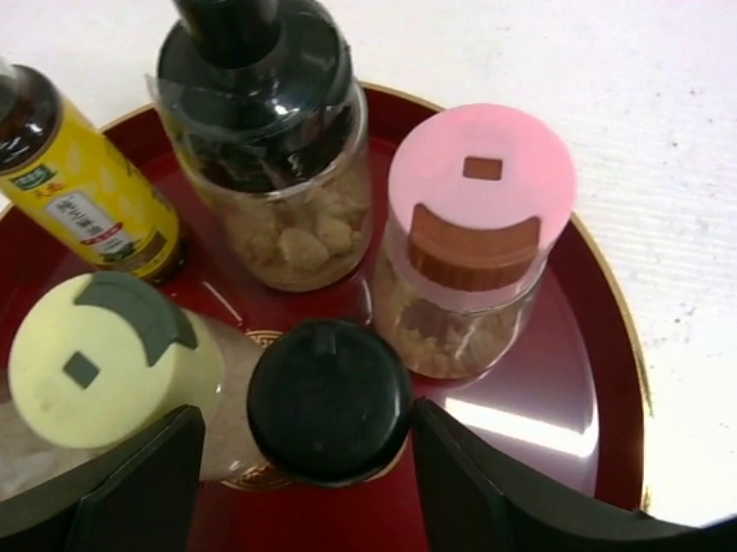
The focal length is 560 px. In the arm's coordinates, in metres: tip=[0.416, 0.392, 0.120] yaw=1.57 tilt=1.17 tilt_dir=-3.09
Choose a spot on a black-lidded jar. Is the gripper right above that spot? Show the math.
Black-lidded jar: pixel (329, 396)
Spot straight below the gripper: (305, 415)
Offset right in the picture ≈ 0.009 m
Offset up in the picture ≈ 0.002 m
Picture right, in the arm's axes = (cos(yaw), sin(yaw)) = (cos(1.57), sin(1.57)) = (0.001, 1.000)
Picture up, in the arm's axes = (-sin(yaw), cos(yaw)) = (-1.000, 0.001)
Move = offset right * picture right + offset up * picture up = 0.009 * (0.001, 1.000) + 0.002 * (-1.000, 0.001) = (-0.002, 0.009) m
Target = tip + move = (0.416, 0.392) + (-0.002, 0.009) = (0.414, 0.401) m
Length of the move = sqrt((-0.002)^2 + 0.009^2) = 0.009 m
Lined up (within 0.02 m)? 0.009 < 0.02, so yes
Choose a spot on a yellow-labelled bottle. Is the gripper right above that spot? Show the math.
Yellow-labelled bottle: pixel (13, 127)
Spot straight below the gripper: (305, 415)
Offset right in the picture ≈ -0.080 m
Offset up in the picture ≈ 0.082 m
Picture right, in the arm's axes = (cos(yaw), sin(yaw)) = (cos(1.57), sin(1.57)) = (0.001, 1.000)
Picture up, in the arm's axes = (-sin(yaw), cos(yaw)) = (-1.000, 0.001)
Move = offset right * picture right + offset up * picture up = -0.080 * (0.001, 1.000) + 0.082 * (-1.000, 0.001) = (-0.082, -0.080) m
Target = tip + move = (0.416, 0.392) + (-0.082, -0.080) = (0.334, 0.312) m
Length of the move = sqrt((-0.082)^2 + (-0.080)^2) = 0.115 m
Lined up (within 0.02 m)? 0.115 >= 0.02, so no
